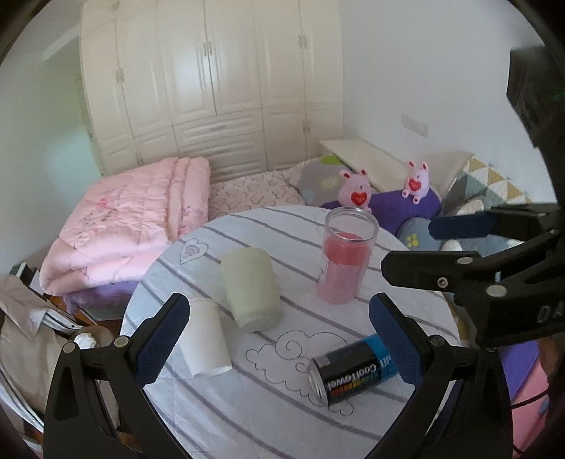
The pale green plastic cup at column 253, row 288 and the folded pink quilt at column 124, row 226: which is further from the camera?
Of the pair the pale green plastic cup at column 253, row 288 and the folded pink quilt at column 124, row 226, the one farther out is the folded pink quilt.
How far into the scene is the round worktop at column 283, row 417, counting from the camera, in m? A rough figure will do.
The round worktop at column 283, row 417 is at a depth of 0.19 meters.
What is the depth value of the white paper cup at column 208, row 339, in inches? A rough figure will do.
Along the camera's viewing axis, the white paper cup at column 208, row 339 is 9 inches out.
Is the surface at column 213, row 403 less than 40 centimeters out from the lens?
Yes
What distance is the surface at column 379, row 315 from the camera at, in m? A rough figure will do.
Measured from the camera, the surface at column 379, row 315 is 0.10 meters away.
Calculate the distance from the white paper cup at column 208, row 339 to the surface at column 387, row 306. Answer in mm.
The direct distance between the white paper cup at column 208, row 339 and the surface at column 387, row 306 works out to 214 millimeters.
